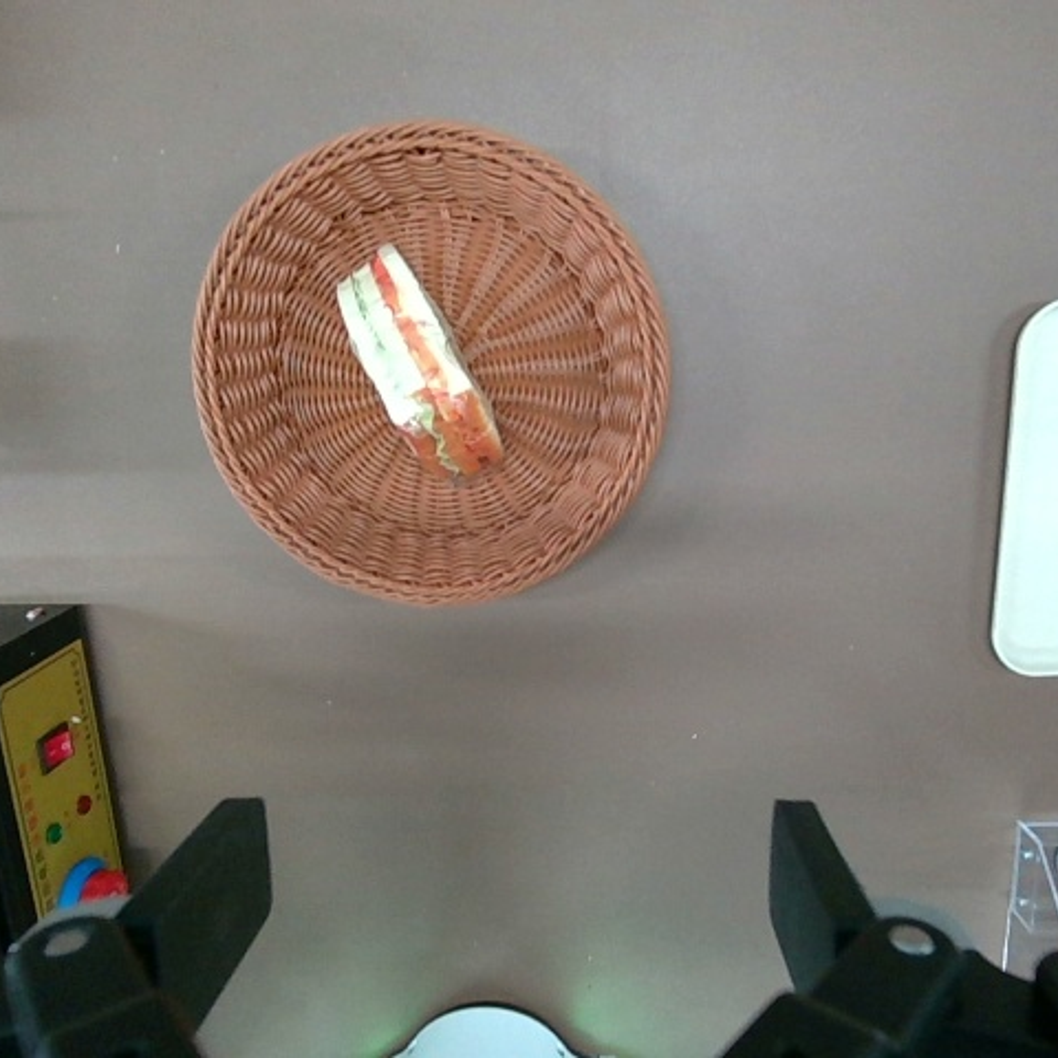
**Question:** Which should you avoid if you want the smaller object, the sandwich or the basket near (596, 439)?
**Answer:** The basket.

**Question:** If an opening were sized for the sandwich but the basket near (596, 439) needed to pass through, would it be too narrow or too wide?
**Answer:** Too narrow.

